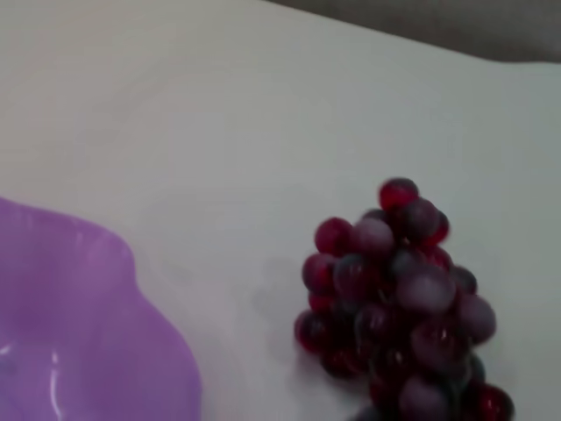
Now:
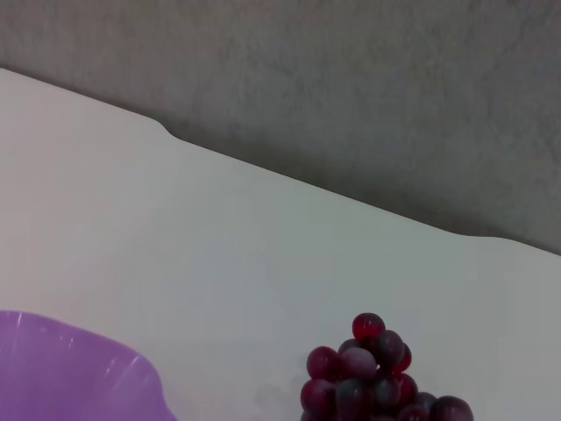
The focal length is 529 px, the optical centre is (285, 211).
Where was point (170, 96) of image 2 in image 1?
out of view
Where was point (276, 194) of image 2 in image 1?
[280, 30]
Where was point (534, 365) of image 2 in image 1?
out of view
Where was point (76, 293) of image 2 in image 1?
[54, 160]
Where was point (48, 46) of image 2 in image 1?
out of view
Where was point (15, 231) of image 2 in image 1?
out of view
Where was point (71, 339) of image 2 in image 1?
[25, 218]
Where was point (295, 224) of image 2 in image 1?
[303, 65]
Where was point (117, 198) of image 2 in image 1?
[95, 48]
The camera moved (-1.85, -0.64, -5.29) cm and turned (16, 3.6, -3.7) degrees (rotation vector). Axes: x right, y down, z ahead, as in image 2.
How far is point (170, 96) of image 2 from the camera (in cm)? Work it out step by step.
Match in image 1: out of view, so can't triangulate
Estimated depth ≈ 62.2 cm
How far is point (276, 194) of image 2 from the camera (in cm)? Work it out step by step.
Match in image 1: (280, 30)
Lens distortion: small
Without the rotation = (280, 30) rotated by (-16, -3.6, 3.7) degrees = (254, 183)
Disparity in x = 254 − 276 = -22 px
Pixels from centre = 254 − 285 = -31 px
Depth = (focal length × move right − pixels from centre × move ahead) / disparity = (529 × (-1.85) − (-31) × (-5.29)) / (-22) = (-978.65 − 163.99) / (-22) = -1142.64 / (-22) = 51.9 cm
